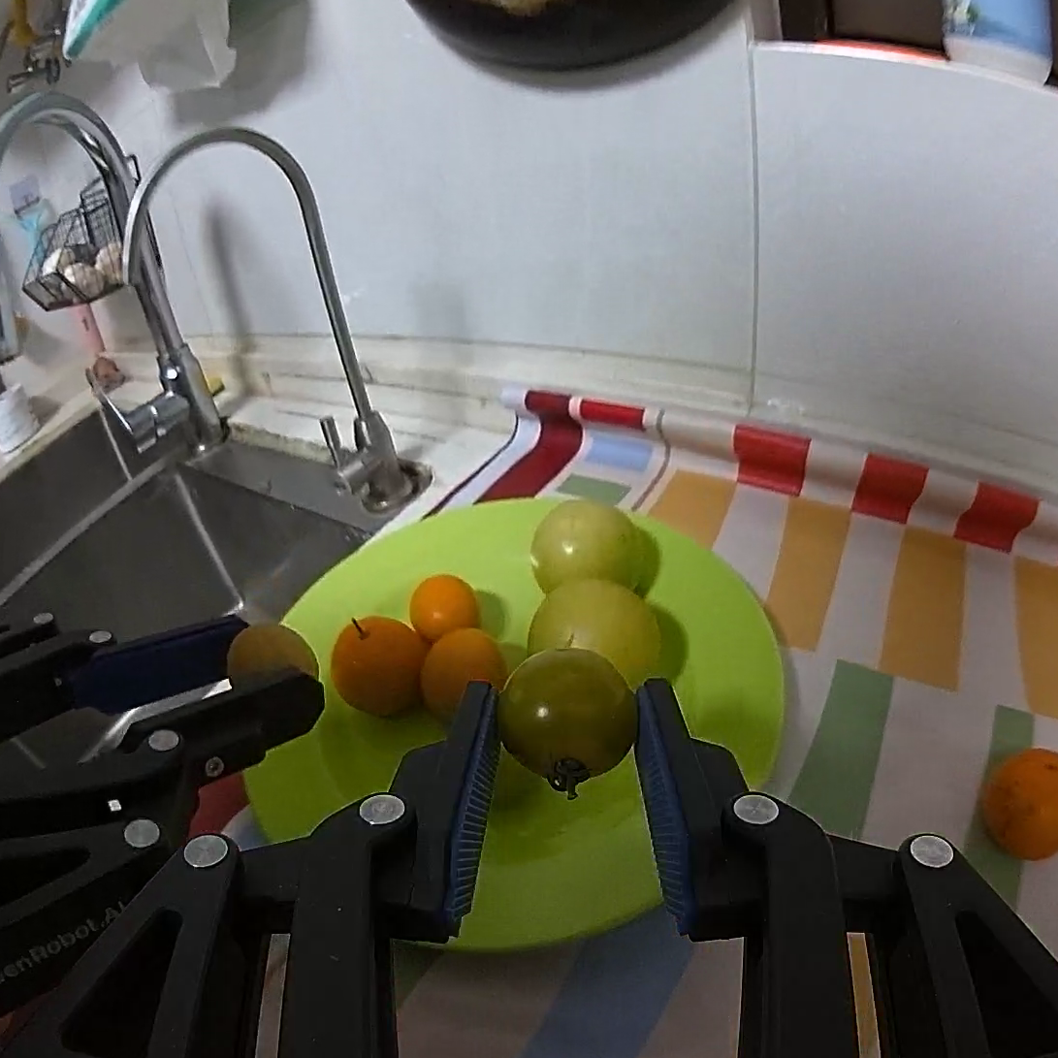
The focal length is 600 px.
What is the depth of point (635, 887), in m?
0.16
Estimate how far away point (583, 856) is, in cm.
17.2
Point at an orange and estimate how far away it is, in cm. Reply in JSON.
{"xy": [376, 654], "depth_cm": 21.7}
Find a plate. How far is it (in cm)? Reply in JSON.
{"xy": [565, 868], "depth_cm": 16.9}
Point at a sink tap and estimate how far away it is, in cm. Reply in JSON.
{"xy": [371, 469], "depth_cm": 37.0}
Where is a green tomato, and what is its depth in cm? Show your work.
Pixel: (565, 710)
Edges: (518, 667), (615, 765)
Apparent size = √((615 − 518)² + (765 − 667)²) = 138 px
Actual size ≈ 2.7 cm
Distance = focal length × actual size / apparent size = 600 × 2.7 / 138 = 11.7 cm
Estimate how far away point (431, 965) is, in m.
0.15
